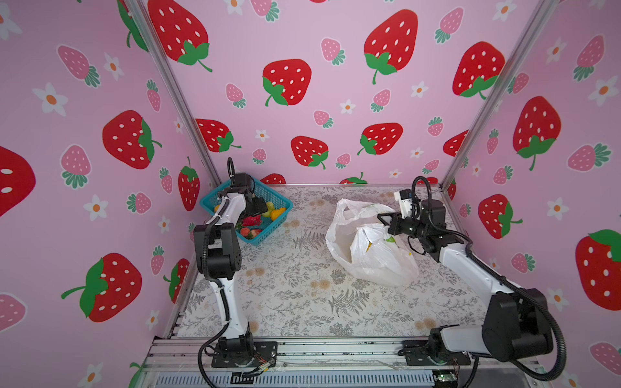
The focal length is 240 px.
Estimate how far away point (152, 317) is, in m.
0.777
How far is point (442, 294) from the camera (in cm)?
88.5
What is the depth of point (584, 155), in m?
0.600
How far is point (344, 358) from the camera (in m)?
0.750
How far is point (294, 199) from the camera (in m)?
1.186
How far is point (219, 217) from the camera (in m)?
0.602
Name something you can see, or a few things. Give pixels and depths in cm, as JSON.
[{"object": "aluminium base rail frame", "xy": [296, 362], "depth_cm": 74.2}]
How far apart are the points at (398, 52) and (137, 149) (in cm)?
90.5
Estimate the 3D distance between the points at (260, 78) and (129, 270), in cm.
75.7
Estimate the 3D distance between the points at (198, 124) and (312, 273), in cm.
78.9
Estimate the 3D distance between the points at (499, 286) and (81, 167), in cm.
94.4
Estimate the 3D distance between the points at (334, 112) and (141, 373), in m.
1.122
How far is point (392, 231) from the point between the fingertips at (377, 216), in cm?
10.7
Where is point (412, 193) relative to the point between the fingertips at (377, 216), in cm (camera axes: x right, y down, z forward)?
7.9, -7.5, -11.4
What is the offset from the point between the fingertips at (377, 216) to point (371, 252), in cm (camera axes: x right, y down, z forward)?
-5.1, 10.7, -12.3
